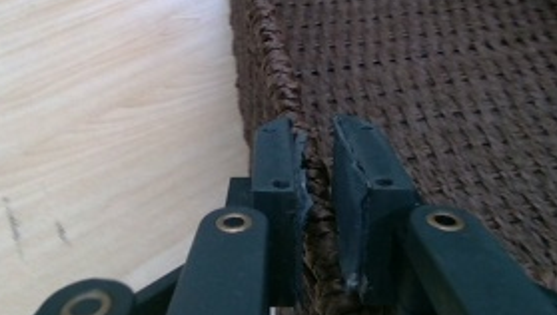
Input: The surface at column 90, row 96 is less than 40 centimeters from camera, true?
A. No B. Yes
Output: B.
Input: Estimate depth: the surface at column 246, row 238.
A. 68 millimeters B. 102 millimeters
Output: A.
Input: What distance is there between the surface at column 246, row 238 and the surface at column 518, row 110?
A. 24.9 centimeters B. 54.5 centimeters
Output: A.
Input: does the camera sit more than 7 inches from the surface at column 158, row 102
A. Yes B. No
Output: A.
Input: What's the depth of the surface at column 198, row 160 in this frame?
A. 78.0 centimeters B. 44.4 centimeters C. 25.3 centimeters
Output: C.
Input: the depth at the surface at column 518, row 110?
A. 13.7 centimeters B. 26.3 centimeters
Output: B.
